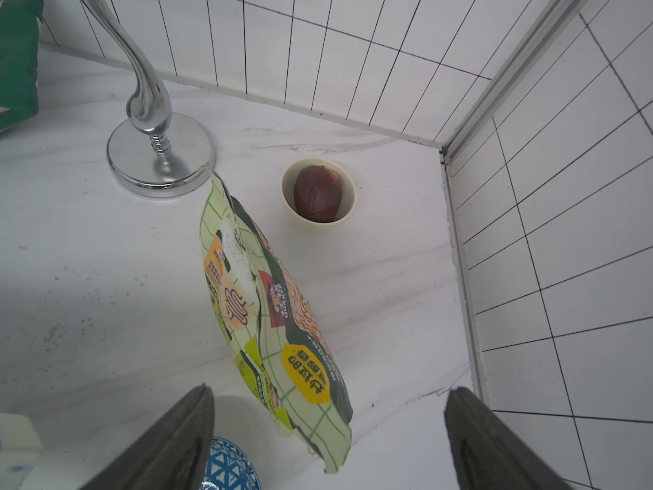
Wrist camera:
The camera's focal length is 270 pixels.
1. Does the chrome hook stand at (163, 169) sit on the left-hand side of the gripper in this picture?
yes
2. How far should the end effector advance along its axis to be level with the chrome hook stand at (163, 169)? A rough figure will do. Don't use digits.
three hundred forty-eight millimetres
